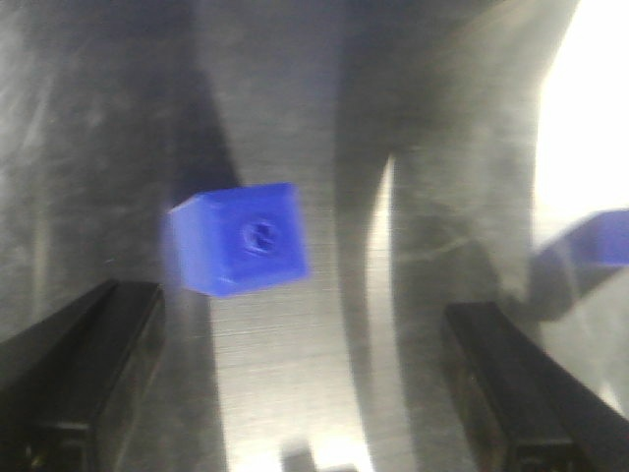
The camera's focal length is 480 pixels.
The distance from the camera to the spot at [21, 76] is 22.5 cm.
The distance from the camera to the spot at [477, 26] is 38.0 cm.
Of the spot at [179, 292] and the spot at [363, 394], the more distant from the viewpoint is the spot at [363, 394].
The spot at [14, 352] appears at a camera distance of 8.0 cm.
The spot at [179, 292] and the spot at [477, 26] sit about 30.1 cm from each other.
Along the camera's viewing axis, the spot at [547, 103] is 39.6 cm out.
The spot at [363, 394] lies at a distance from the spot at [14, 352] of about 24.6 cm.
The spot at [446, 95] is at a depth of 35.9 cm.
